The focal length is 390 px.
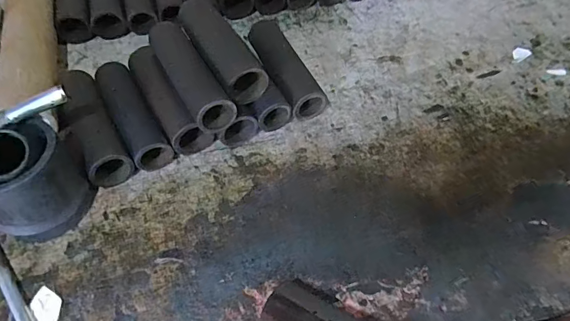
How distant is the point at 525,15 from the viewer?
26.76 inches

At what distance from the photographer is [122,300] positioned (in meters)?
0.409

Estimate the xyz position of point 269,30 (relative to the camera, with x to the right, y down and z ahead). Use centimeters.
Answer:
(-2.4, -19.7, 58.9)

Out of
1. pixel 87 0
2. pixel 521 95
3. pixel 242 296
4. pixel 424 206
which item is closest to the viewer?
pixel 242 296

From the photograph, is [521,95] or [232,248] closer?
[232,248]

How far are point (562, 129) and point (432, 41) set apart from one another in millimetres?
233

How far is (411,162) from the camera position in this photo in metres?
0.515

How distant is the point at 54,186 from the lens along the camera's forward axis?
414 millimetres

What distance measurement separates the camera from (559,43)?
2.096 ft

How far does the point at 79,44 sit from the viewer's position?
25.68 inches

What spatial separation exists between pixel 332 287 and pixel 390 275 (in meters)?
0.065

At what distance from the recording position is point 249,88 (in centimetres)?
51.2

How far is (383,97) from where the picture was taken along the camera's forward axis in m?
0.583

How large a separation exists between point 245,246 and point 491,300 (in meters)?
0.273

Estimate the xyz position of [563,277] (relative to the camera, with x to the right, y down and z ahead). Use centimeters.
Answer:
(30.7, 12.9, 42.9)

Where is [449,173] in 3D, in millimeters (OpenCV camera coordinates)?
(212, 17, 504)

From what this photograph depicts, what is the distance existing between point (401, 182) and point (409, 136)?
7.7 cm

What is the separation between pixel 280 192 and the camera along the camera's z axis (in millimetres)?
488

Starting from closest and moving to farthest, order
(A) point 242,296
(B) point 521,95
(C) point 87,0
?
(A) point 242,296
(B) point 521,95
(C) point 87,0

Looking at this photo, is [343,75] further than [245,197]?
Yes

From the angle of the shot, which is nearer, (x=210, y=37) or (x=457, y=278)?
(x=457, y=278)

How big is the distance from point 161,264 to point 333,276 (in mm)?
192

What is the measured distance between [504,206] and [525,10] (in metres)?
0.411
